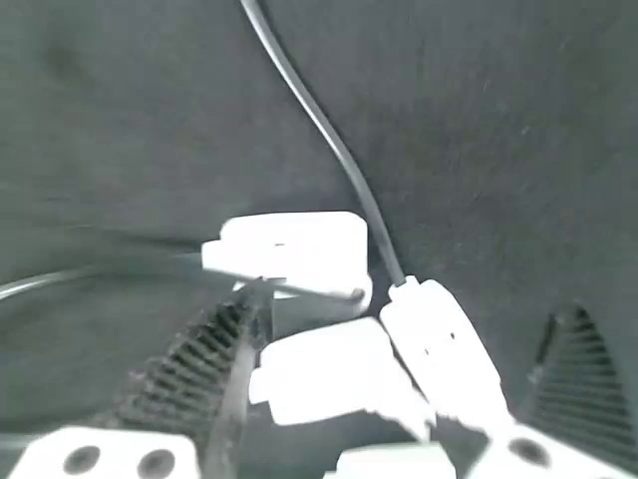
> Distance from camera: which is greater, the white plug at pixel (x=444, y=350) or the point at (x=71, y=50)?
white plug at pixel (x=444, y=350)
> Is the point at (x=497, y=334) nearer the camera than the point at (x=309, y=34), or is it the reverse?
point at (x=309, y=34)
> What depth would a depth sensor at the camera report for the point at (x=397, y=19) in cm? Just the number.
15.8
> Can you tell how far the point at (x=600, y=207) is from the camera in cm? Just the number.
18.4
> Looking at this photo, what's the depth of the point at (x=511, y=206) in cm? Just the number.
17.9
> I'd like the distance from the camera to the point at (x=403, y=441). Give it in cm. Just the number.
19.8
